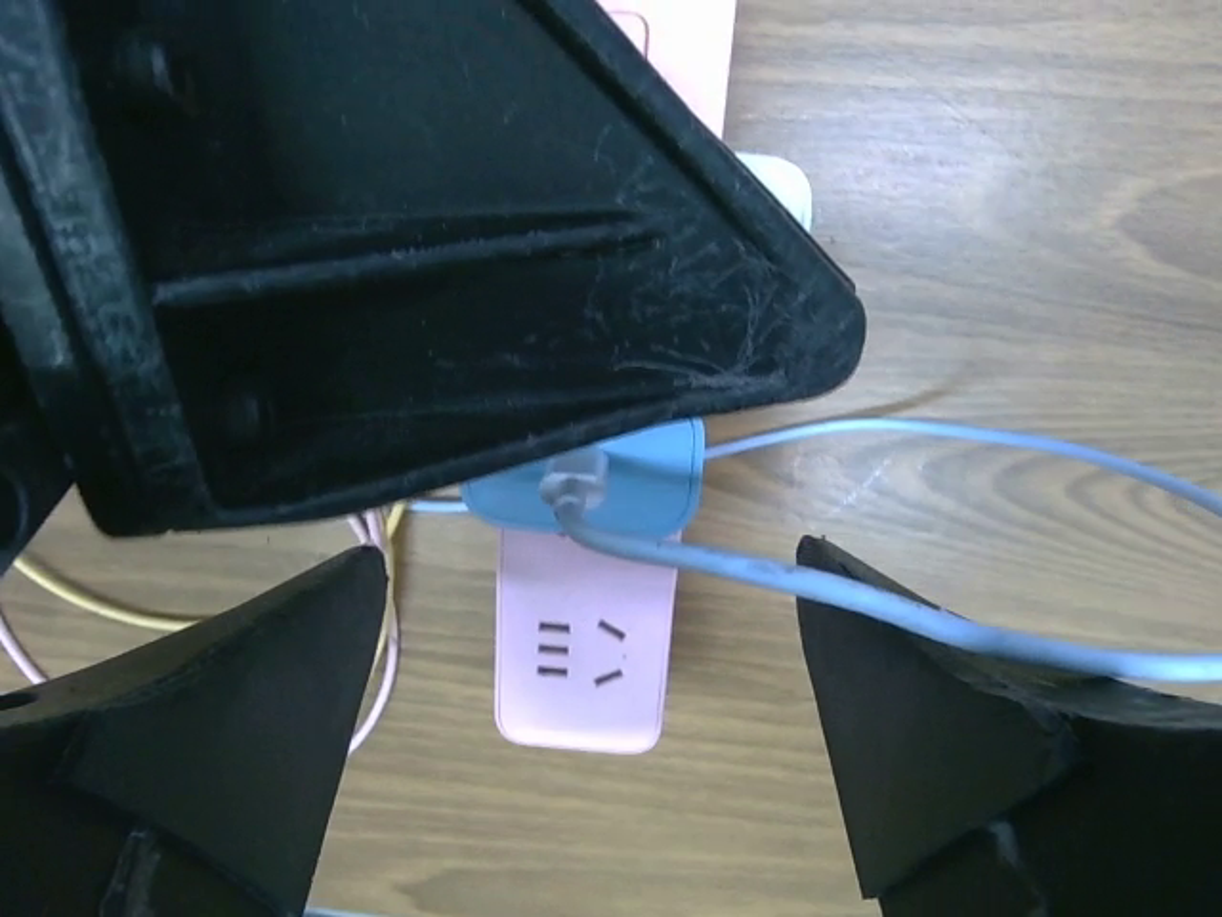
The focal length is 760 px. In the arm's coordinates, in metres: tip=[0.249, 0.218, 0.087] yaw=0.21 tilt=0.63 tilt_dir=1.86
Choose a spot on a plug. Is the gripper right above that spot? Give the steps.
Plug: pixel (575, 480)
Going straight down, the gripper lands at: (609, 481)
Offset right in the picture ≈ 0.001 m
Offset up in the picture ≈ 0.023 m
Picture right, in the arm's axes = (cos(yaw), sin(yaw)) = (cos(0.21), sin(0.21)) = (0.978, 0.208)
Picture up, in the arm's axes = (-sin(yaw), cos(yaw)) = (-0.208, 0.978)
Move = offset right * picture right + offset up * picture up = 0.001 * (0.978, 0.208) + 0.023 * (-0.208, 0.978) = (-0.004, 0.023) m
Target = tip + move = (0.249, 0.218) + (-0.004, 0.023) = (0.245, 0.241) m
Distance to move = sqrt((-0.004)^2 + 0.023^2) = 0.023 m
Lined up (within 0.02 m)? 0.023 >= 0.02, so no
